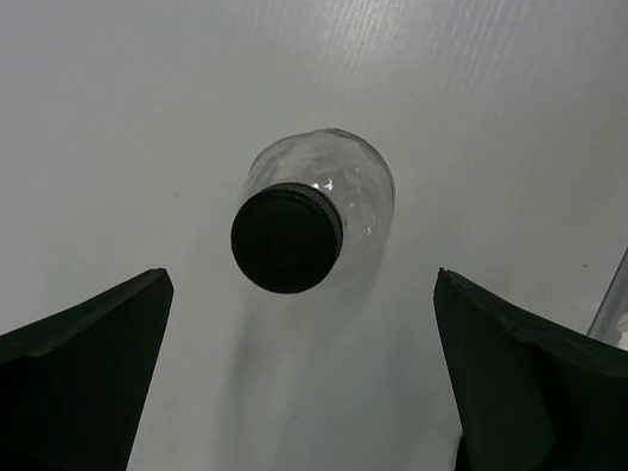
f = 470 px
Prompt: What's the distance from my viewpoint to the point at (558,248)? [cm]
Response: Approximately 25.1cm.

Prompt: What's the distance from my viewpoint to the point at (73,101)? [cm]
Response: Approximately 27.2cm.

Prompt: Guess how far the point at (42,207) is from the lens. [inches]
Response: Approximately 11.4in.

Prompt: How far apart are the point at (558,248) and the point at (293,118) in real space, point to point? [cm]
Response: Approximately 16.2cm.

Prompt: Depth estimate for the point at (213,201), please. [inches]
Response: Approximately 10.8in.

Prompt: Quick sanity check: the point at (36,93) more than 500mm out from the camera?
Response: No.

